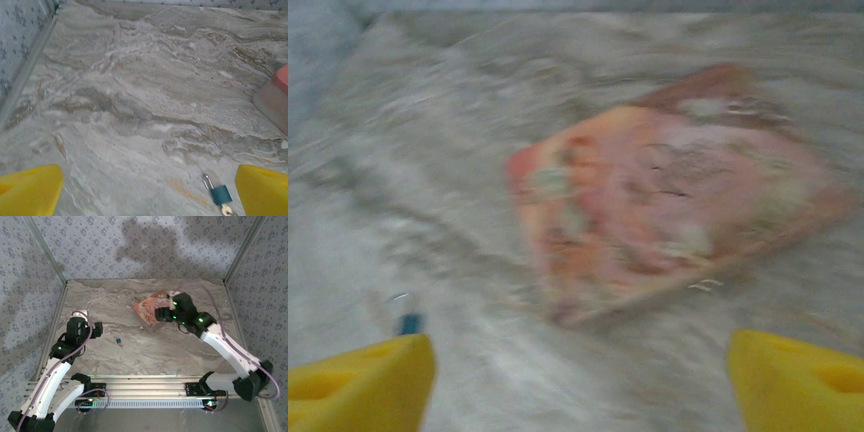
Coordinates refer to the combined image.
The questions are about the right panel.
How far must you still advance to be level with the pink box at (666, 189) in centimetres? 20.4cm.
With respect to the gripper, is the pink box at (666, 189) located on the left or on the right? Right.
